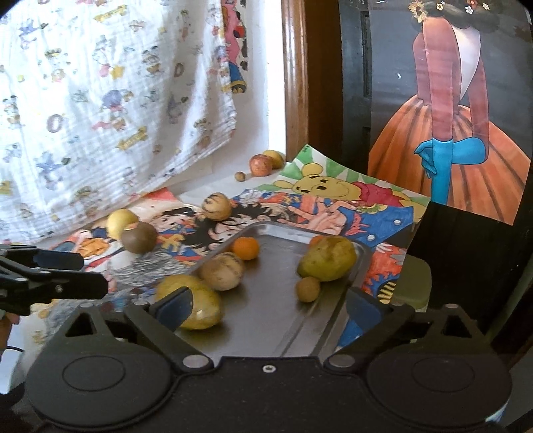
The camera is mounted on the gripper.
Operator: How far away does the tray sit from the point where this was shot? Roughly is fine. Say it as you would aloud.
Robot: Ten inches
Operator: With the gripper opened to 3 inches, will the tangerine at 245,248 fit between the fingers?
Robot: Yep
